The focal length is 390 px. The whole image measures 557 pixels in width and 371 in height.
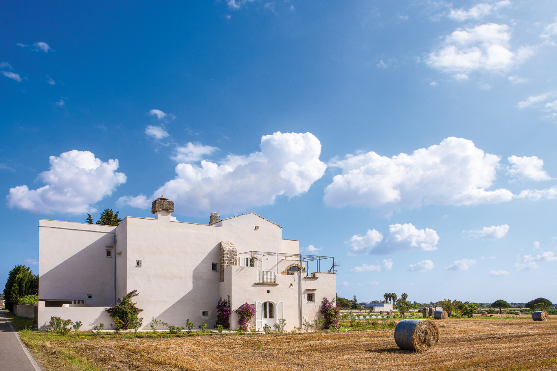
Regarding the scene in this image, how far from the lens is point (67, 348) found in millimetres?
15711

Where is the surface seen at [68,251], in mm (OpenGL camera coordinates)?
(-14783, -4651, -27609)

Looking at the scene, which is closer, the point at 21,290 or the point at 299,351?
the point at 299,351

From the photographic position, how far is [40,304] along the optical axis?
23.4 meters

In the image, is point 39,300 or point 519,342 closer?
point 519,342

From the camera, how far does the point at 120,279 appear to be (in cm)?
2697

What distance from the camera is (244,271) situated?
2603cm

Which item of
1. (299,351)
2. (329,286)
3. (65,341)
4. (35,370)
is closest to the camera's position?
(35,370)

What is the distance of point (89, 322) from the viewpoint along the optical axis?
23141 millimetres

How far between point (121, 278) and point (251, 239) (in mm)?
9594

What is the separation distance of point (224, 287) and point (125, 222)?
7.95 metres

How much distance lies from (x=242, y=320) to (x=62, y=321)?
10.3m

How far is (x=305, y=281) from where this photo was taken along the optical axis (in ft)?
90.8

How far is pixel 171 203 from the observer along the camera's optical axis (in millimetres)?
27562

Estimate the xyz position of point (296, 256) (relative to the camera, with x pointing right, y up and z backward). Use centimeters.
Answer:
(155, -601, -3291)

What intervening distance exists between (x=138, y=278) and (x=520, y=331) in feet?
74.0

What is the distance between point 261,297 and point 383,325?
921 centimetres

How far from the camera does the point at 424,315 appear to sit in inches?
1690

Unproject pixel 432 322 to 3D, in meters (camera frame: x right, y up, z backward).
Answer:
(6.16, -5.51, -15.71)

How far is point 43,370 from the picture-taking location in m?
11.2

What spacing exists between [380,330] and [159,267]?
48.6 ft

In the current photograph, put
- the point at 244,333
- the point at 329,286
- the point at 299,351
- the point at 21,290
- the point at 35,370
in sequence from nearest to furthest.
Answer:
the point at 35,370 < the point at 299,351 < the point at 244,333 < the point at 329,286 < the point at 21,290

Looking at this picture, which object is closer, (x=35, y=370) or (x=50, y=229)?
(x=35, y=370)
